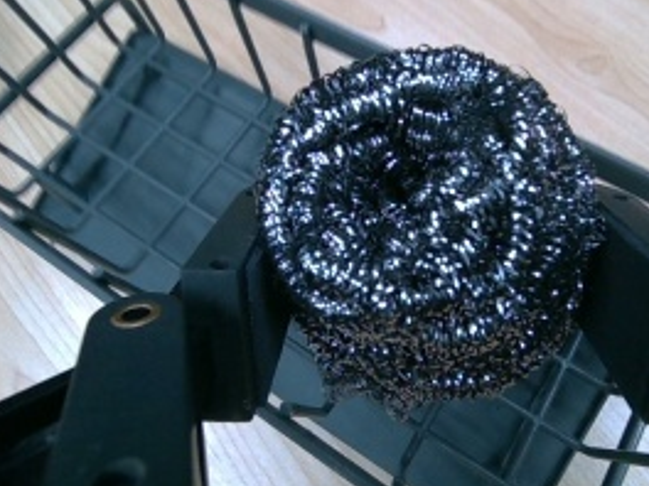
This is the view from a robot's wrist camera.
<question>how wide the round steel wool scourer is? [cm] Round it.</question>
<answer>5 centimetres</answer>
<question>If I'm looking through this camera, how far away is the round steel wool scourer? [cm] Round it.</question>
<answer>7 centimetres</answer>
